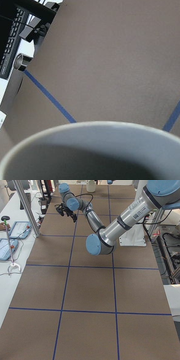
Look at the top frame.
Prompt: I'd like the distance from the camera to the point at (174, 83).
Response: 14.8 inches.

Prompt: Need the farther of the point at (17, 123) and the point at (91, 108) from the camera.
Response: The point at (17, 123).

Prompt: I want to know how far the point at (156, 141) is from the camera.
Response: 5.5 inches.

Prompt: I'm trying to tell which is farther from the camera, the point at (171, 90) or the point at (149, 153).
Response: The point at (171, 90).

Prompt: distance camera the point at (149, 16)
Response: 17.3 inches.

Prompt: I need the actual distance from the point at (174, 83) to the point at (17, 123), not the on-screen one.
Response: 15.6 inches.

